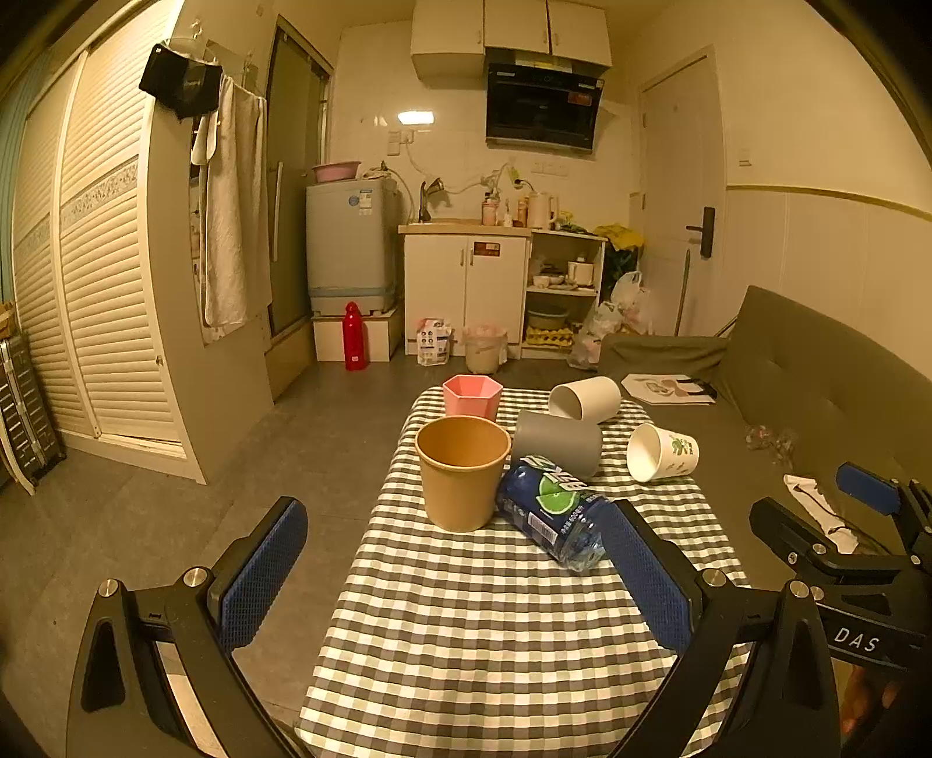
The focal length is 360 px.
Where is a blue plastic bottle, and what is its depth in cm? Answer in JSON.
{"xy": [551, 512], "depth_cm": 28.6}
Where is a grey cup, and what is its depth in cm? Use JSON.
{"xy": [555, 442], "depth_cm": 38.5}
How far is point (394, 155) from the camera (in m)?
1.987
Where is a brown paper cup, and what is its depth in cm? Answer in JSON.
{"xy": [462, 478], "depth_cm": 29.6}
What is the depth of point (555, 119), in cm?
172.3
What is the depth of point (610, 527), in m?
0.098
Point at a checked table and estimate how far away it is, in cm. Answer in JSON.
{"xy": [500, 629], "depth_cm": 23.7}
